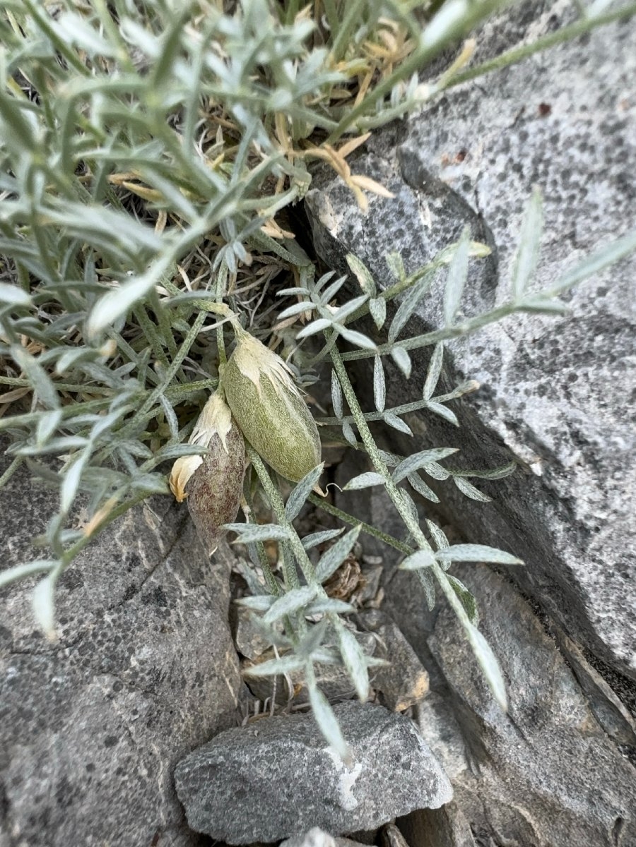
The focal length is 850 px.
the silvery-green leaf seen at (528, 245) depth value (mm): 93
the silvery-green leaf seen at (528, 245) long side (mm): 13
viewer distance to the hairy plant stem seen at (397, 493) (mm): 113
